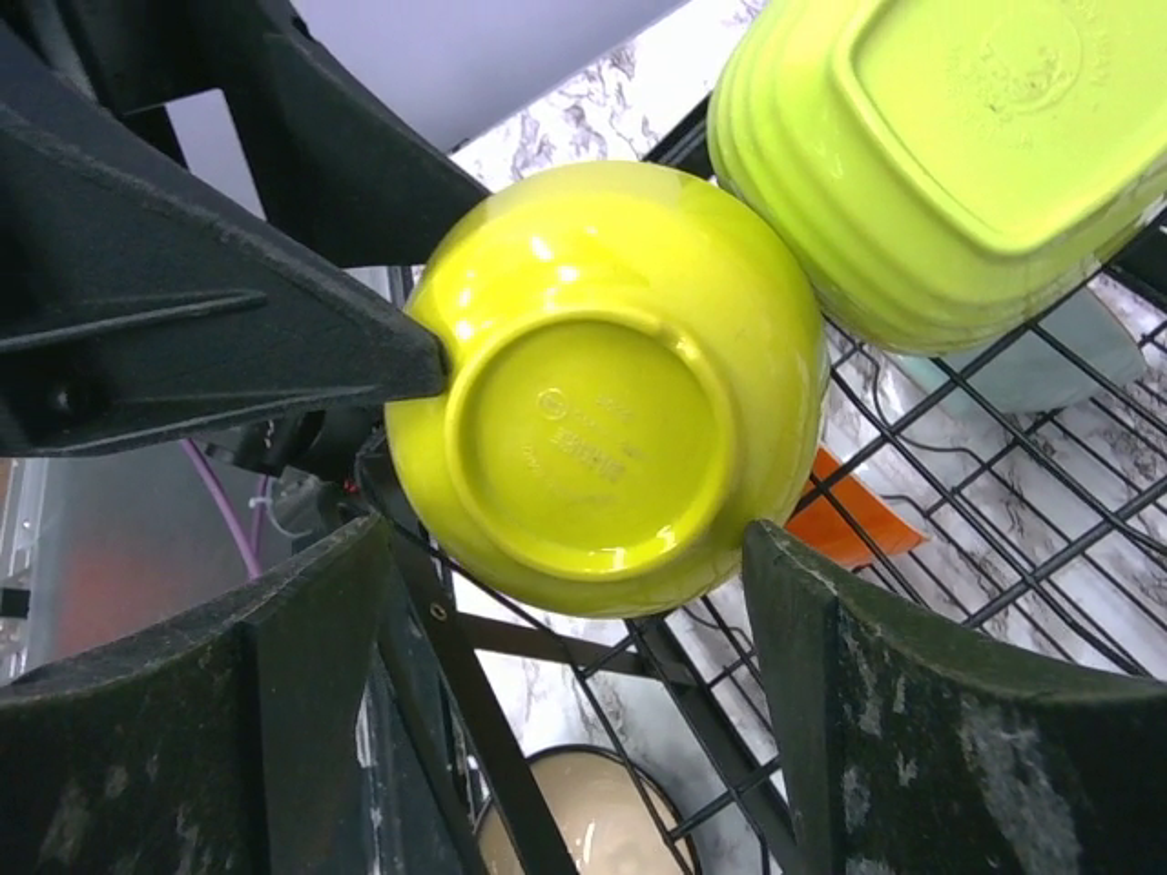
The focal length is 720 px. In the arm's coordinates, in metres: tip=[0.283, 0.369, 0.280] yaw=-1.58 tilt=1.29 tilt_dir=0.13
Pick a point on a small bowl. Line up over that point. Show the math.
Small bowl: pixel (626, 319)
Going straight down, the gripper lands at: (561, 536)
Offset right in the image ≈ 0.028 m
Offset up in the image ≈ 0.029 m
Image right, in the arm's axes = (cos(yaw), sin(yaw)) = (cos(-1.58), sin(-1.58)) = (-0.009, -1.000)
Image up, in the arm's axes = (-sin(yaw), cos(yaw)) = (1.000, -0.009)
Move = offset right × image right + offset up × image up = 0.028 × (-0.009, -1.000) + 0.029 × (1.000, -0.009) = (0.029, -0.028) m
Goal = tip + move = (0.283, 0.369) + (0.029, -0.028) = (0.312, 0.341) m
Distance to move = √(0.029² + (-0.028)²) = 0.040 m
Already lined up (within 0.02 m)? 0.040 ≥ 0.02, so no
